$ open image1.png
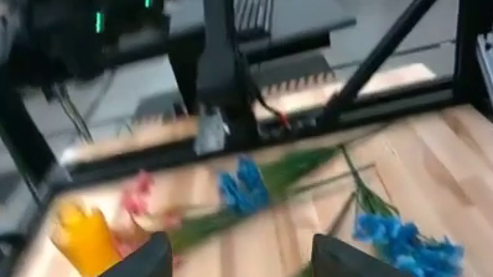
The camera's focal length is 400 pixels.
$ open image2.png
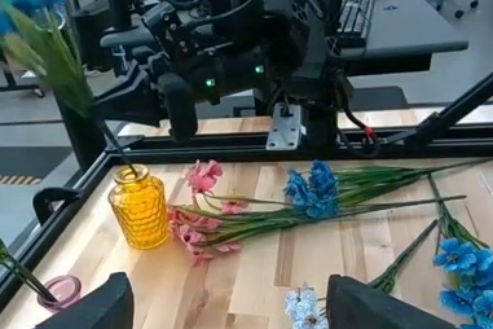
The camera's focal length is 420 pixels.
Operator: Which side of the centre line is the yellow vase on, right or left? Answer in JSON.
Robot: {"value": "left"}
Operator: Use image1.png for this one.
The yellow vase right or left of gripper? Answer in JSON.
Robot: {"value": "left"}
